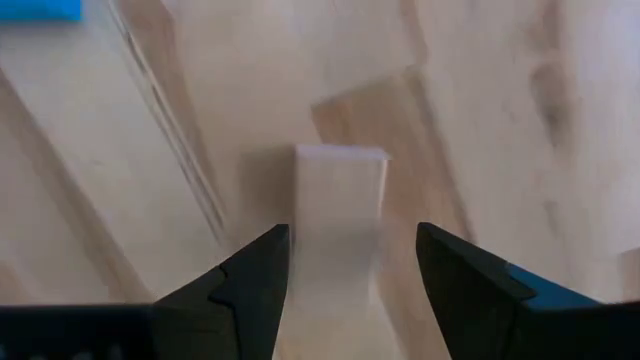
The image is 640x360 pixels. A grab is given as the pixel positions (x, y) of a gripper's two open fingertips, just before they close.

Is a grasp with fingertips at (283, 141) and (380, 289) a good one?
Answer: No

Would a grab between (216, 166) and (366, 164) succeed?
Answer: No

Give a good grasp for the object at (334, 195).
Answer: [[264, 232], [403, 237]]

